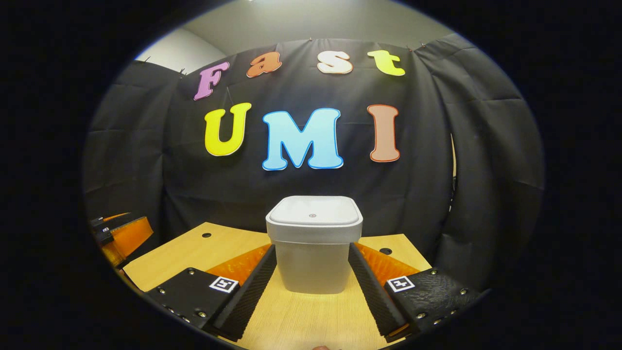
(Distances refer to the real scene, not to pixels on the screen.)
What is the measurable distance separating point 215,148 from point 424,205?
1096 millimetres

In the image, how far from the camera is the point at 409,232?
0.645m

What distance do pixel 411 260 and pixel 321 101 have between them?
0.819m

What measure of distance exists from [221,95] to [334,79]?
0.630 meters

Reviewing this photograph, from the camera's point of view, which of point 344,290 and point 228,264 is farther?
point 344,290

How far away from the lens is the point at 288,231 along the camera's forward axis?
0.844 feet

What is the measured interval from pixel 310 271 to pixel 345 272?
7.6 centimetres

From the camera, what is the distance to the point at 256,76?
62.7 cm

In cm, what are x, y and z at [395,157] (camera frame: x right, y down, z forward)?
(37.8, -11.1, 62.8)

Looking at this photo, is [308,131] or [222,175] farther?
[222,175]

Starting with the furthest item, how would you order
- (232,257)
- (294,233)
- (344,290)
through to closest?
(232,257) > (344,290) > (294,233)

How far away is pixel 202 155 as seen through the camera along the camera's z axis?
0.685 meters

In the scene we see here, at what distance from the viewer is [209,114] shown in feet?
2.156

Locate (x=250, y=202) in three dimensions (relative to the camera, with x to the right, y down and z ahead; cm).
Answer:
(-30.4, 13.0, 70.1)

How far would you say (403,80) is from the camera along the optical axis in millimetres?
548

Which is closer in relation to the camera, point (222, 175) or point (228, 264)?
point (228, 264)

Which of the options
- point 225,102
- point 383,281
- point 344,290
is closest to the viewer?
point 383,281

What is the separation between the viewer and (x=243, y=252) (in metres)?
0.475

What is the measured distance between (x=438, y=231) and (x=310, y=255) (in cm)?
75.6

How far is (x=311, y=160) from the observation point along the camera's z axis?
635mm

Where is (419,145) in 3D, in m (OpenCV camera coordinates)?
(0.502, -0.183, 0.590)

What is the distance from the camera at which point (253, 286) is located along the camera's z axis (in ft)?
0.248

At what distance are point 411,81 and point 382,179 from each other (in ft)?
2.090
